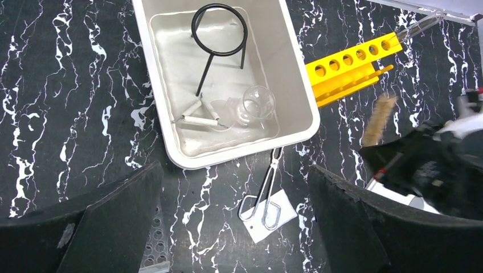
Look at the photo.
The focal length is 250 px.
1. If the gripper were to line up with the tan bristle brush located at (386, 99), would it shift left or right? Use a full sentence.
The lateral correction needed for the tan bristle brush is to the right.
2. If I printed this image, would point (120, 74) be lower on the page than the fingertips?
No.
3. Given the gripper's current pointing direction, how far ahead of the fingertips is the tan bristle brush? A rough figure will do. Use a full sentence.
The forward offset of the tan bristle brush from the gripper's fingertips along the gripper's pointing direction is 226 millimetres.
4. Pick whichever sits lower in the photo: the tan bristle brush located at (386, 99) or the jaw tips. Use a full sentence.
In the photo, the jaw tips appear lower than the tan bristle brush located at (386, 99).
